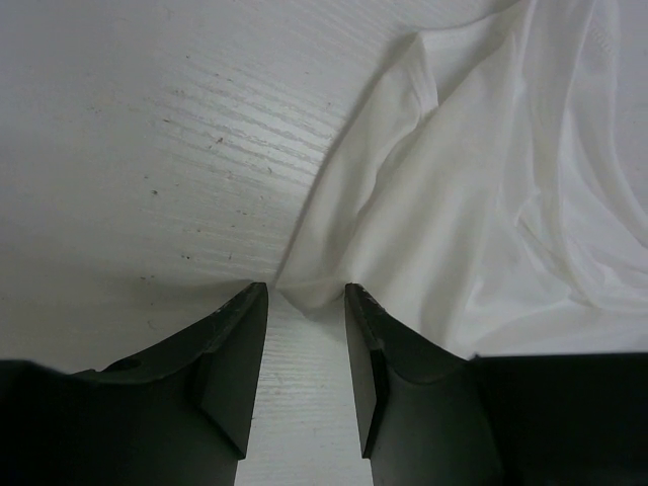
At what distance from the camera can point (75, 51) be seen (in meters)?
0.115

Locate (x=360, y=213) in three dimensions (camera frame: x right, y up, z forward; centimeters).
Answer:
(1.9, 1.5, 16.6)

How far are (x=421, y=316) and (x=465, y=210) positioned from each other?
0.054m

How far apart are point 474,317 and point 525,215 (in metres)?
0.062

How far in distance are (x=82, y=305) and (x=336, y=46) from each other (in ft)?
0.426

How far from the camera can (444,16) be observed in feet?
0.557

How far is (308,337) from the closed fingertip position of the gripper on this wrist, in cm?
2.9

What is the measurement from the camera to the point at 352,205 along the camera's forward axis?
16.5 centimetres

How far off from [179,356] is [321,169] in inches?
3.89

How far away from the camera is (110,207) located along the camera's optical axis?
0.127m

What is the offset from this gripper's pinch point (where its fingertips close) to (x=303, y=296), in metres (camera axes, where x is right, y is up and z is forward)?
(-0.001, -0.003, 0.014)

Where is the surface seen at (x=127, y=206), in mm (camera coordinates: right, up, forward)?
(-62, 14, 129)

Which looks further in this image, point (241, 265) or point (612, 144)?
point (612, 144)

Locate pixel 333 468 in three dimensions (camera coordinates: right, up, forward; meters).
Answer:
(0.008, -0.106, 0.190)

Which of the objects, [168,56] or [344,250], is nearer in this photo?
[168,56]

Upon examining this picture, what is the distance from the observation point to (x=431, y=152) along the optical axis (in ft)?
0.558

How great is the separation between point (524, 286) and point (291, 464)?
154 millimetres

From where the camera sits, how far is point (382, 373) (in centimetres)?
7.1

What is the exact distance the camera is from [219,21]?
13.1 cm

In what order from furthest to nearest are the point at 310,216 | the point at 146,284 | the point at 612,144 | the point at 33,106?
the point at 612,144 → the point at 310,216 → the point at 146,284 → the point at 33,106

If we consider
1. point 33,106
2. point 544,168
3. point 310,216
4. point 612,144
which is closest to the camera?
point 33,106

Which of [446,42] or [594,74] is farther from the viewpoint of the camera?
[594,74]

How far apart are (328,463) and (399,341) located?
5.14 inches

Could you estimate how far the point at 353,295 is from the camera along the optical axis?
0.125m

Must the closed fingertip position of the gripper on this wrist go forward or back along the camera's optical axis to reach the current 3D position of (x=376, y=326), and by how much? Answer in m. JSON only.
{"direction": "back", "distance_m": 0.053}

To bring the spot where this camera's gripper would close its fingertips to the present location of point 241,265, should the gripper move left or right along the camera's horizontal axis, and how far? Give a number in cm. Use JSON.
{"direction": "left", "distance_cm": 2.4}

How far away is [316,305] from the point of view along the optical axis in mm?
166
